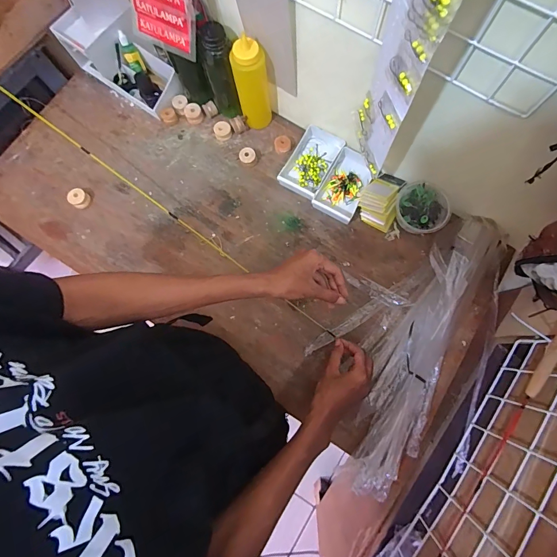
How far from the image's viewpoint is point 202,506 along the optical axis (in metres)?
0.34

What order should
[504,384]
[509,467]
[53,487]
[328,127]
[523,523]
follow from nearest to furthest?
[53,487]
[523,523]
[509,467]
[504,384]
[328,127]

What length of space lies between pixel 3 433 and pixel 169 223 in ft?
1.70

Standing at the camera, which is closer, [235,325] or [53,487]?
[53,487]

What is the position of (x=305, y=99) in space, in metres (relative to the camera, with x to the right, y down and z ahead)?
(0.052, -0.336, 0.637)

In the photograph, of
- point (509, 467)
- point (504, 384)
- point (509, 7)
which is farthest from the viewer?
point (504, 384)

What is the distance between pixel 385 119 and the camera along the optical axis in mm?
463

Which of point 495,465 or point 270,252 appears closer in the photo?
point 495,465

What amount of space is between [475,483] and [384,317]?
280 mm

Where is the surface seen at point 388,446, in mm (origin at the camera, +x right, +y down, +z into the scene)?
(175, 264, 553)

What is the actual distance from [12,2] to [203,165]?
0.49 m

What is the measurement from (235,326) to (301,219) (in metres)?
0.24

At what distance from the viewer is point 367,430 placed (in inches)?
23.54

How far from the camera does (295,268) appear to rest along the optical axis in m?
0.49

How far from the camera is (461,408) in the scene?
26.69 inches

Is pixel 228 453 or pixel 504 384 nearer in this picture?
pixel 228 453

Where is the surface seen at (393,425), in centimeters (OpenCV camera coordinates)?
(18.9, 23.8, 56.6)

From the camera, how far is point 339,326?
2.102 ft

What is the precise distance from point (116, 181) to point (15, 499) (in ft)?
2.05

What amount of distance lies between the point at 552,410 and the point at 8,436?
23.24 inches

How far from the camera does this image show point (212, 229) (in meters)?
0.69

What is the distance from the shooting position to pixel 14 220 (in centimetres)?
71.7

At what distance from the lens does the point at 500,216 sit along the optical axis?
60.4cm
